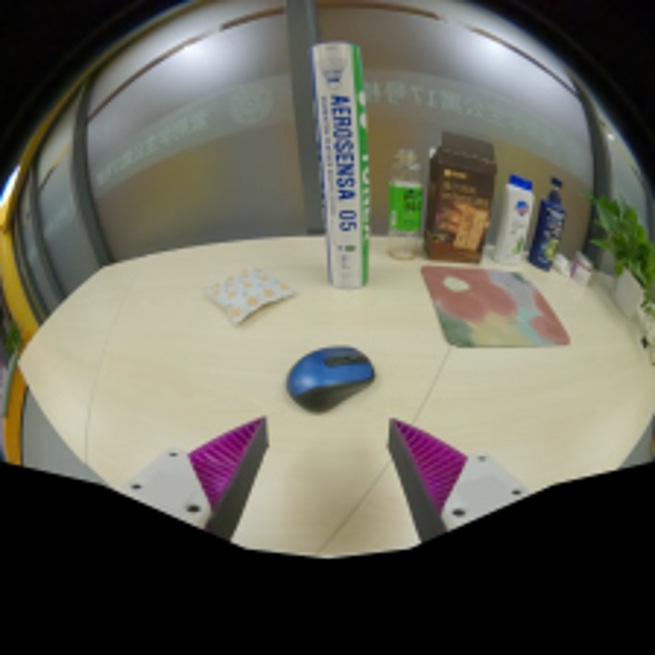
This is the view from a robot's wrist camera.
(1) How far from the camera would you say the tall white tube is? Round it. Tell me briefly.
Solution: Close to 27 cm.
